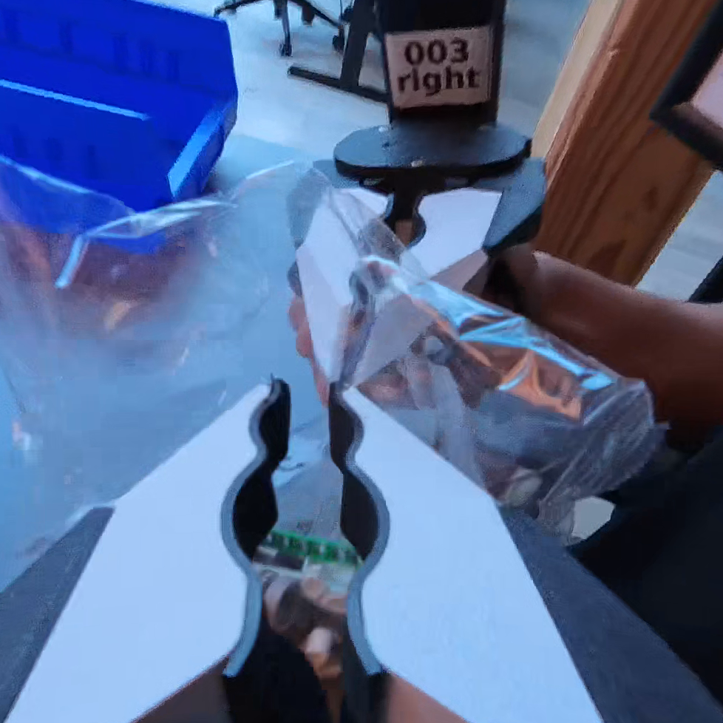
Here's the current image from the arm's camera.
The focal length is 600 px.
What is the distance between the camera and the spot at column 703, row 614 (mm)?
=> 228 mm.
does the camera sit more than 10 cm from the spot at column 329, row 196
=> Yes.
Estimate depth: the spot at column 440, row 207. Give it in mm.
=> 211 mm.
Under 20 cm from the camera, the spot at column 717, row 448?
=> No.
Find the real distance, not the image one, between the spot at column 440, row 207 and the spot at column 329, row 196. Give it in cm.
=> 4.0 cm.
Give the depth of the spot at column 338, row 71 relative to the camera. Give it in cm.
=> 314.4 cm.
